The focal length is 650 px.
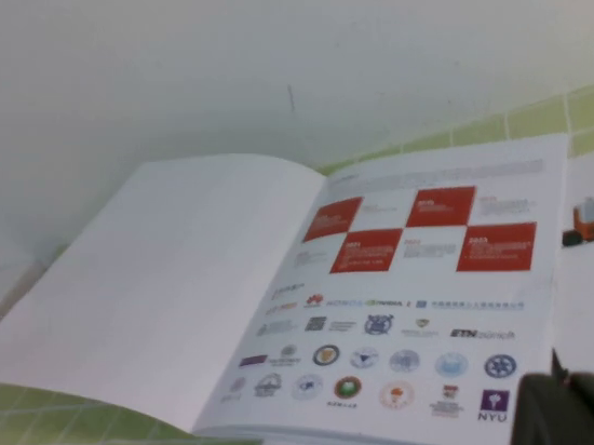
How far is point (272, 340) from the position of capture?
450 millimetres

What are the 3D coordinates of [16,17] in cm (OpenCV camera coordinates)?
(-27.5, -20.1, 65.9)

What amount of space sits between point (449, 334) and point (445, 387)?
41mm

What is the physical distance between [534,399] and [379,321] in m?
0.317

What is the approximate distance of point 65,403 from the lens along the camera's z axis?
0.562m

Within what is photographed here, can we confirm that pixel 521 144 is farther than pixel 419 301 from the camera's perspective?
Yes

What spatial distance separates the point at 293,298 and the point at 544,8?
0.312 metres

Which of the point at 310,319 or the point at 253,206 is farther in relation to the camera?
the point at 253,206

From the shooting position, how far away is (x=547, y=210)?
1.489 ft

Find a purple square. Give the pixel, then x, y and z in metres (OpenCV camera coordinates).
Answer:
(493, 406), at (0.102, 0.096, 0.339)

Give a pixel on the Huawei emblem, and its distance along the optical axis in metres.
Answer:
[313, 300], 0.466 metres

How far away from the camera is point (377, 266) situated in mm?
471

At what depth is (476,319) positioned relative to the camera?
1.292 feet

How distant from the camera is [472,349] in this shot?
37.5cm

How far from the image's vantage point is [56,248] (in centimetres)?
87.1

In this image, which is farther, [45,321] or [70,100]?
[70,100]

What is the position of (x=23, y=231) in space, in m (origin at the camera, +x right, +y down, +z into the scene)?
(-0.357, 0.012, 0.863)

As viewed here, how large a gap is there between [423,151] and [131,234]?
0.282 meters

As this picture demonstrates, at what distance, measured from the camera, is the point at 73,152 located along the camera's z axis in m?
0.756
